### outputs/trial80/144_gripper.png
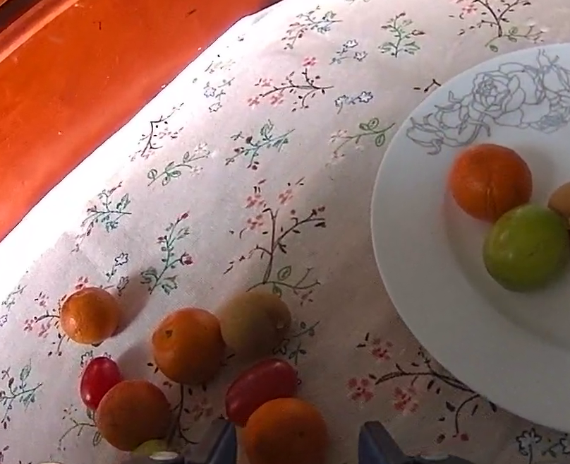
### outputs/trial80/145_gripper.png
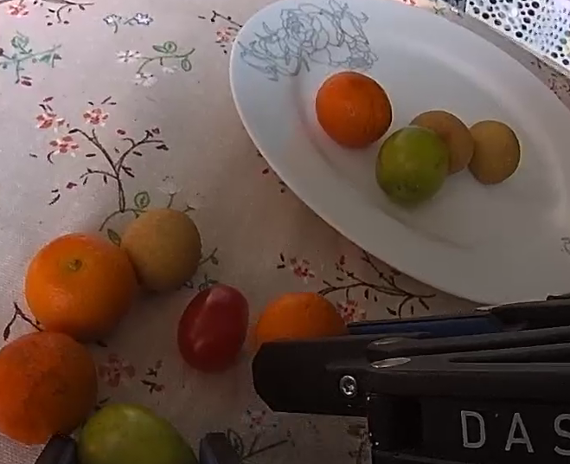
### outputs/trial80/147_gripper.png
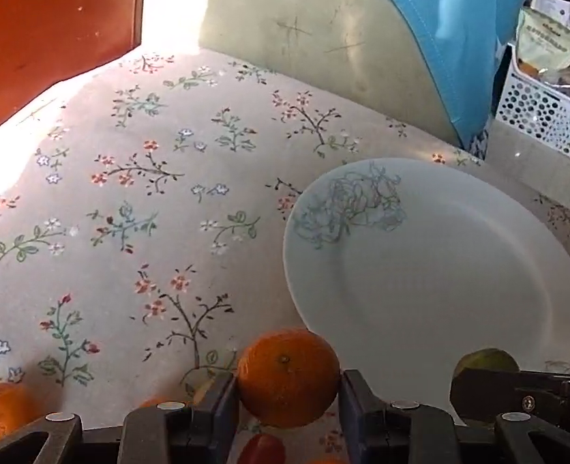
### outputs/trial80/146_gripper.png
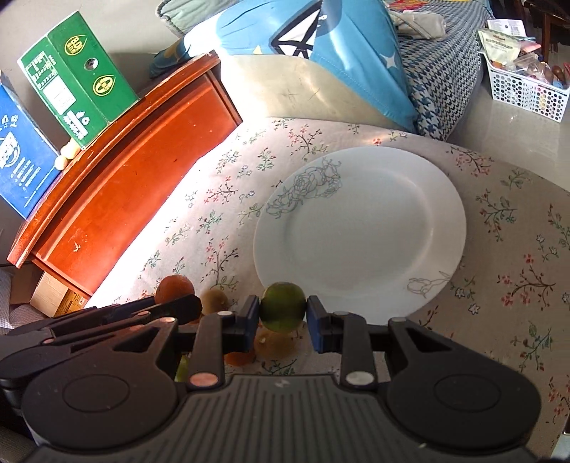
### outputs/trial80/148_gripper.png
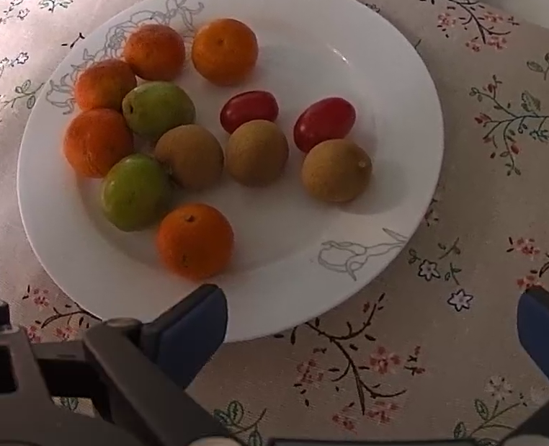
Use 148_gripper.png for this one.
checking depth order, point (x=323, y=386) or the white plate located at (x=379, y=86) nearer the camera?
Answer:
Point (x=323, y=386)
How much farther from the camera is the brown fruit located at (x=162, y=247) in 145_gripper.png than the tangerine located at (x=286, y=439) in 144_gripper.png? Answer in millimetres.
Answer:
36 millimeters
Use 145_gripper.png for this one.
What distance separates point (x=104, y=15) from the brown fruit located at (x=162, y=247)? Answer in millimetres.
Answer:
Approximately 166 millimeters
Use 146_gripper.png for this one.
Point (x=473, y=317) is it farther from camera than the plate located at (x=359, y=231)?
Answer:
No
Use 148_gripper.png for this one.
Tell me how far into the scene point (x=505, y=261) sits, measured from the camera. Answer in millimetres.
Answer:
Approximately 217 millimeters
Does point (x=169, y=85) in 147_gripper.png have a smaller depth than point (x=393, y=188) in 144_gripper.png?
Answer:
No
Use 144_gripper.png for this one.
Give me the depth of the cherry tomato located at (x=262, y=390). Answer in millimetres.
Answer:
Approximately 189 millimeters
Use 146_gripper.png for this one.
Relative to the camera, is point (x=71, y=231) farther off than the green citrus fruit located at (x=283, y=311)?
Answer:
Yes
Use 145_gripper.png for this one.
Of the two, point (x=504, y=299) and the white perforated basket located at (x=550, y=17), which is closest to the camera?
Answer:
Point (x=504, y=299)
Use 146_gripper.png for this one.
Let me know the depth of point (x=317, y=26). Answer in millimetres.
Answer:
Approximately 235 millimeters
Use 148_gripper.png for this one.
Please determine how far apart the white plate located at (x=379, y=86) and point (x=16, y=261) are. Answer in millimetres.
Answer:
Approximately 197 millimeters
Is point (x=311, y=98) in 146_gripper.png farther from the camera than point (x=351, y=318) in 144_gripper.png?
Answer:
Yes
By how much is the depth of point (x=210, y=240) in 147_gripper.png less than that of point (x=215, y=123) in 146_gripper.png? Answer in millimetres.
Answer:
158 millimeters
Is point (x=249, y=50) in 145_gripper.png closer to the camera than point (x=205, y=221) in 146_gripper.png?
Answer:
Yes
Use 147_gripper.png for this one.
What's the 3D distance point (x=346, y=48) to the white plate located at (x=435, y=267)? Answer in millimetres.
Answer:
Approximately 204 millimeters
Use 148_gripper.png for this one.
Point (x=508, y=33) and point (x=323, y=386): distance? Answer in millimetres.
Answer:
Approximately 216 millimeters
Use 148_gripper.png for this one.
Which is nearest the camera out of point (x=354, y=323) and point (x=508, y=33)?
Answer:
Point (x=354, y=323)
